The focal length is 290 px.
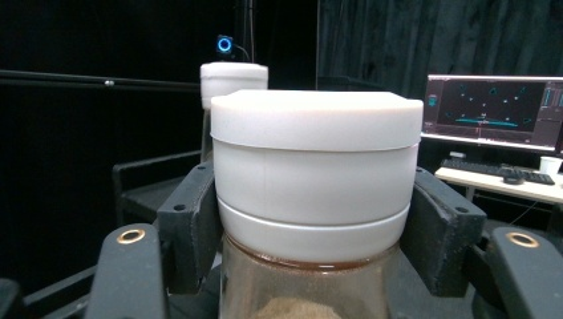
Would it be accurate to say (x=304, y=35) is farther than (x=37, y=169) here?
Yes

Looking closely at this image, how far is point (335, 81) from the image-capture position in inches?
66.95

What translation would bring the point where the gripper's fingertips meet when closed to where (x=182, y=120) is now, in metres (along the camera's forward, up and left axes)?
(1.088, 0.169, 0.419)

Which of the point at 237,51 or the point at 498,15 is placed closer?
the point at 237,51

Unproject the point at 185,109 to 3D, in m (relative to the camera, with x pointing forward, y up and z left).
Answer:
(1.203, 0.207, 0.400)

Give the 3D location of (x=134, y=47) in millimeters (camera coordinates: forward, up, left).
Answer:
(1005, 393, 513)

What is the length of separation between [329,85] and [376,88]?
20.52 inches

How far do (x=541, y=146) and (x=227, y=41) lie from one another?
1.79 m

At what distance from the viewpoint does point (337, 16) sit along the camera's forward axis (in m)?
2.58

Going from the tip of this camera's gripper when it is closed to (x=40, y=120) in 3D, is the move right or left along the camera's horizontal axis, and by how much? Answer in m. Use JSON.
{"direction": "left", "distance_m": 0.692}

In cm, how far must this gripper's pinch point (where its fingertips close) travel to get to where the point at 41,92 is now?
99.2

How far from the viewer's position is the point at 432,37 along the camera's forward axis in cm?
210.8

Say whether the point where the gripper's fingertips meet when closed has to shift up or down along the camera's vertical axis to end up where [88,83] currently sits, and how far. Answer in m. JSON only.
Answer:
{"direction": "up", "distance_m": 0.245}

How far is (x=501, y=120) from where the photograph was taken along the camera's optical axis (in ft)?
5.63

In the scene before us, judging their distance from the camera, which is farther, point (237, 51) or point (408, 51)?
point (408, 51)

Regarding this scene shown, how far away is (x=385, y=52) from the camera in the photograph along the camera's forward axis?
2336mm

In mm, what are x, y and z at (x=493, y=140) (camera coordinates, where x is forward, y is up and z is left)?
(1742, 116, -1289)

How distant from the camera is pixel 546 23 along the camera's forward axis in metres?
1.71

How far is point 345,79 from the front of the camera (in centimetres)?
164.7

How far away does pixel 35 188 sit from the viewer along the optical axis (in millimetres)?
830

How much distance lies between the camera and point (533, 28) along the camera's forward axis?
1.75 metres

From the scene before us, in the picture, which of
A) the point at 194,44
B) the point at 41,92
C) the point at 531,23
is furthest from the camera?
the point at 531,23

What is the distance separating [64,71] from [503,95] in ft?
7.05

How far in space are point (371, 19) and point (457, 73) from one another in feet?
2.73

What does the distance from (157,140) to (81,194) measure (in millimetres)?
316

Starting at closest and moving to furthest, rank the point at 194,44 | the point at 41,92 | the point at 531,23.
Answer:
the point at 41,92
the point at 194,44
the point at 531,23

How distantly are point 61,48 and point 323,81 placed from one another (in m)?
1.30
